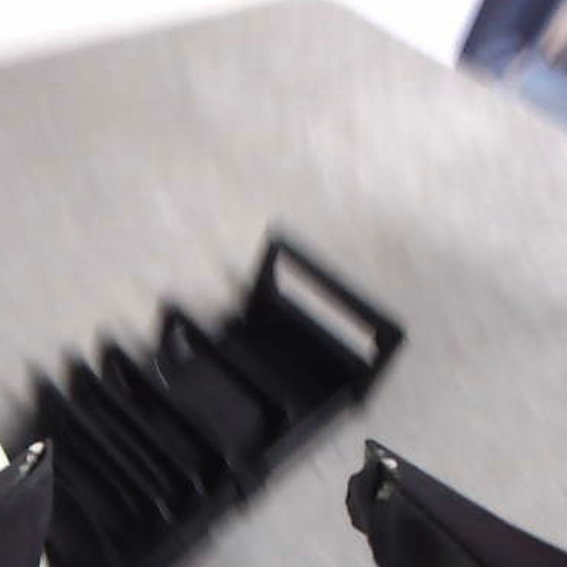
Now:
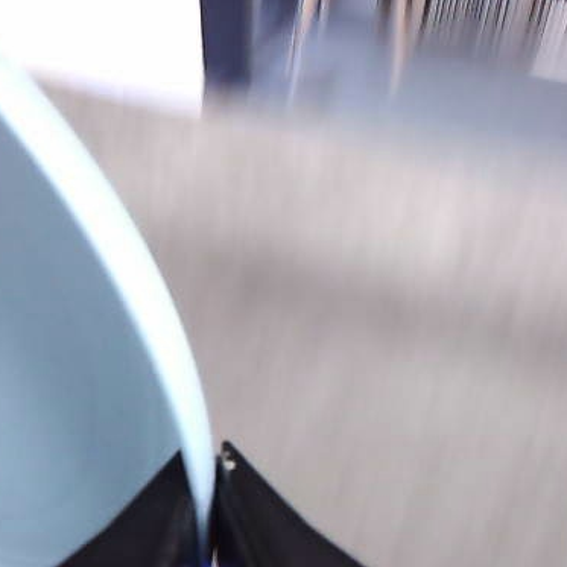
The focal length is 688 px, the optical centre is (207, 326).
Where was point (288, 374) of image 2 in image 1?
[538, 331]
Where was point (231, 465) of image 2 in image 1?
on the gripper
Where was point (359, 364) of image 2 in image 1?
out of view
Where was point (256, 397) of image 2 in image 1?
[505, 338]
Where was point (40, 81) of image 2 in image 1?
[351, 5]
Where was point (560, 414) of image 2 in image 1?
out of view
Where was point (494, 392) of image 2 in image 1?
out of view
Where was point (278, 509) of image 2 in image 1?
on the gripper
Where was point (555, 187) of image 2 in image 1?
out of view
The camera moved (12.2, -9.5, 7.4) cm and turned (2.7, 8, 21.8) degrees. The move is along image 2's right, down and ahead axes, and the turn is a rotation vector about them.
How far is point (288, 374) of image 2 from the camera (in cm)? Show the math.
Same point in image 1: (538, 331)
Lens distortion: small
With the camera's turn undone = (538, 331) rotated by (-2.7, -8, -21.8) degrees = (414, 263)
Shift in x = 414 - 288 = 126 px
Pixels from centre = 414 - 207 = 207 px
Depth = (focal length * move right - pixels from centre * move ahead) / shift = (688 * 12.2 - 207 * 7.4) / 126 = (8393.6 - 1531.8) / 126 = 6861.8 / 126 = 54.5 cm
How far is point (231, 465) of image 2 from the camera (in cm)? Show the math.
Same point in image 1: it moves with the camera, so can't triangulate
Depth by eye ~ 11.7 cm
